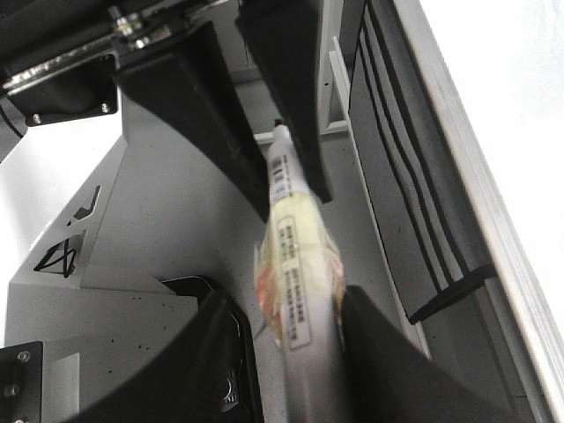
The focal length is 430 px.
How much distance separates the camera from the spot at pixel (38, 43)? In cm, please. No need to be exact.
13 cm
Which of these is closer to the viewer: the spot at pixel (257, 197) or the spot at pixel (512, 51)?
the spot at pixel (257, 197)
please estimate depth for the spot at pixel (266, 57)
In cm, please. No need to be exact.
12 cm
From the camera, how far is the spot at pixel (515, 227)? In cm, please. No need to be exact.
28 cm
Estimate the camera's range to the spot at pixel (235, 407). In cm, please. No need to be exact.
87 cm
